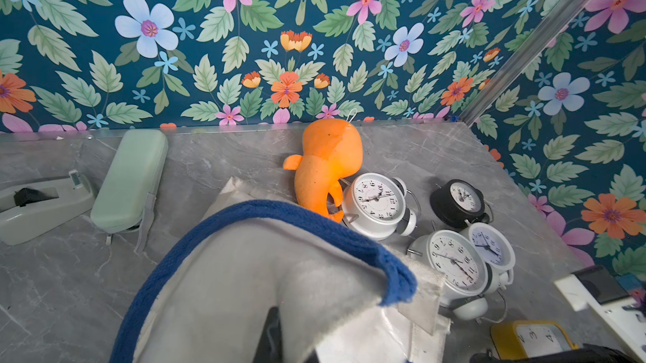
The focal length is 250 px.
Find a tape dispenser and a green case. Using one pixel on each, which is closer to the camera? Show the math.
Tape dispenser: at (32, 202), depth ≈ 34.9 cm
Green case: at (129, 179), depth ≈ 39.3 cm
Depths: 34.9 < 39.3
Closer to the camera: tape dispenser
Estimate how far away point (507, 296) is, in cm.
45.4
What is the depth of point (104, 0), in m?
0.357
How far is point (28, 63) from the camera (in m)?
0.392
